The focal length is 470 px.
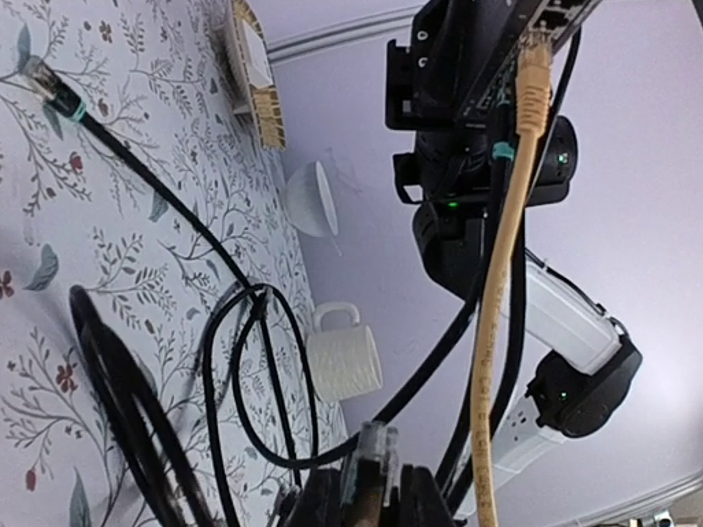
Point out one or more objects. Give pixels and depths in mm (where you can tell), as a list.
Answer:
- beige cable (502, 284)
- white mug (346, 359): 596 mm
- bowl (318, 195): 658 mm
- clear plug (374, 459)

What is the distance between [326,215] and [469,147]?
0.40 m

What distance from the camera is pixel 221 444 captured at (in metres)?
0.31

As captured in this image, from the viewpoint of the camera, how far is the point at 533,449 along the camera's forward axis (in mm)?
478

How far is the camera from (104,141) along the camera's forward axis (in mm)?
241

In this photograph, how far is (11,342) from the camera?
146 millimetres

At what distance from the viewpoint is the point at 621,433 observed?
76.2 cm

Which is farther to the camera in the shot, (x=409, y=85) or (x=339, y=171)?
(x=339, y=171)

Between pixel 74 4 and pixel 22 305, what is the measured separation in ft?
0.61

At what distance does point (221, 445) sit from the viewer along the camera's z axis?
1.001 feet

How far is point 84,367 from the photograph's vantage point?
188 mm

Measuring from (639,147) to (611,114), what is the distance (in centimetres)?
8.3

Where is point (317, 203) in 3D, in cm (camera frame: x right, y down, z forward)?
(-4.9, -8.6, 66.1)

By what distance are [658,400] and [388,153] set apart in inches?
27.93

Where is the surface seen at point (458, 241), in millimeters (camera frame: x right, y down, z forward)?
(79, -16, 339)

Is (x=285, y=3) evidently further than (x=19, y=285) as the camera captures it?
Yes

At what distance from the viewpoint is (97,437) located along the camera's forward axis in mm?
183

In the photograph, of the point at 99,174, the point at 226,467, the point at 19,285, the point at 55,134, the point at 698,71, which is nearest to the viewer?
the point at 19,285
